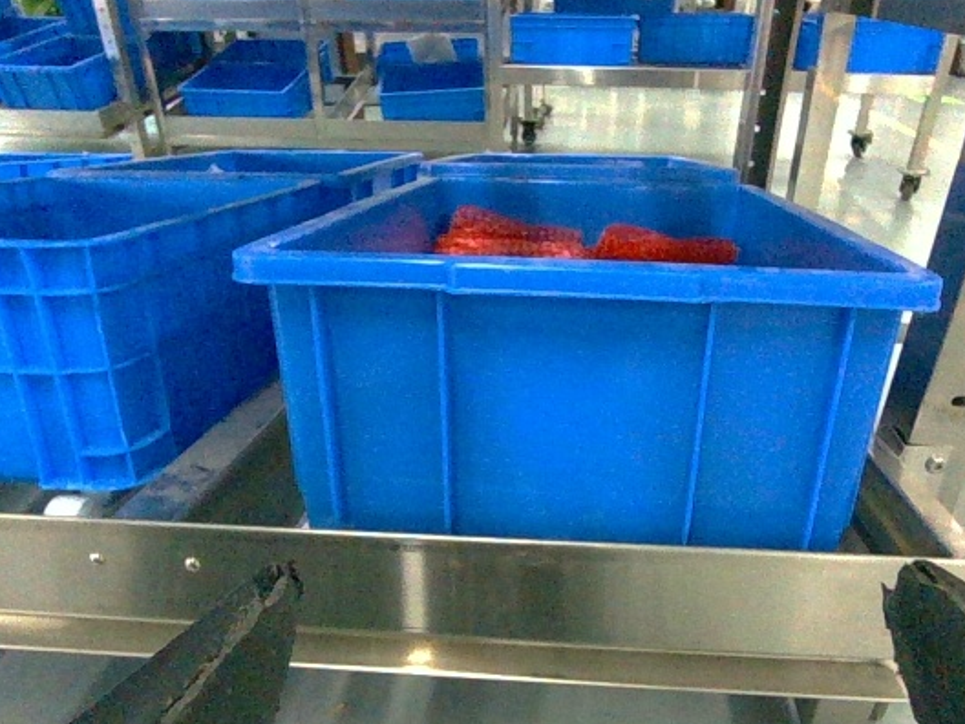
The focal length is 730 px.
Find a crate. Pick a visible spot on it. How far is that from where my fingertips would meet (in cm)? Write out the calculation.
Where the fingertips would meet: pixel (586, 585), depth ≈ 10.1 cm
Crate: pixel (583, 368), depth ≈ 37.9 cm
Ahead = object depth - fingertip depth = 37.9 - 10.1 = 27.8 cm
Right of the fingertips ≈ 2.3 cm
Down from the fingertips ≈ -4.9 cm
Distance = √(ahead² + right² + down²) = √(27.8² + 2.3² + (-4.9)²) = 28.3 cm
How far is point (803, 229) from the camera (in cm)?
53.5
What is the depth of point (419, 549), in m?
0.401
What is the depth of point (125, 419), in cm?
46.6
